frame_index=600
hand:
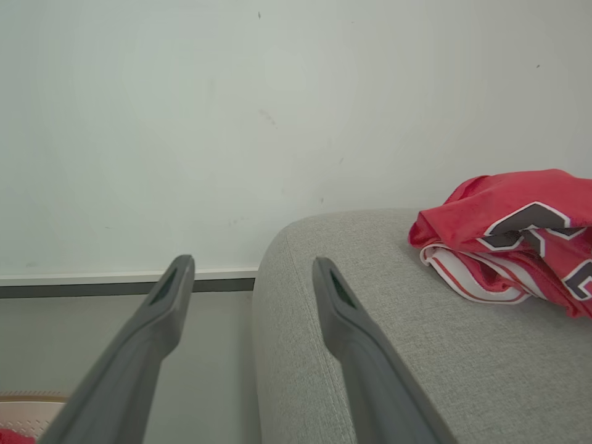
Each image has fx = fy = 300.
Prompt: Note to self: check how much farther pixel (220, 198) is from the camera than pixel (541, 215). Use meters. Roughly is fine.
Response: 0.42m

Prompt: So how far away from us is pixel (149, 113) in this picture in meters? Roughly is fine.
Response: 0.54m

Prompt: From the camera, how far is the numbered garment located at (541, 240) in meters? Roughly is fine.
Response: 0.23m

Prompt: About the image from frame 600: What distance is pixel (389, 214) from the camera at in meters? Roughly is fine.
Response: 0.44m

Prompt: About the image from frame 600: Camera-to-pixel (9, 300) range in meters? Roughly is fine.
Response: 0.63m

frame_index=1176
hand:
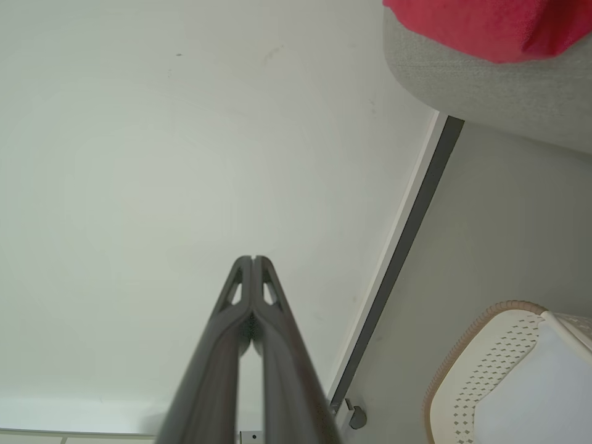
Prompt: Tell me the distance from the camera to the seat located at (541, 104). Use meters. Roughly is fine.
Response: 0.22m

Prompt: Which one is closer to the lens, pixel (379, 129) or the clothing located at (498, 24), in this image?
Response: the clothing located at (498, 24)

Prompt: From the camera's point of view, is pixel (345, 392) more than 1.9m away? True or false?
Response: false

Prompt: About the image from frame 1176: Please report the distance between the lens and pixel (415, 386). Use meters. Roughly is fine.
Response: 0.74m

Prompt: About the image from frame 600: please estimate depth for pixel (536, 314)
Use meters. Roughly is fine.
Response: 0.26m

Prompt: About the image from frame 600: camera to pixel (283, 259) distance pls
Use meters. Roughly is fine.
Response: 0.38m

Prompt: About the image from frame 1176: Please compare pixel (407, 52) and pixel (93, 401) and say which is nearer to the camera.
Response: pixel (407, 52)

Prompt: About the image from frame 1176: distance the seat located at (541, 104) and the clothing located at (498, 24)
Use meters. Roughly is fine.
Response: 0.08m

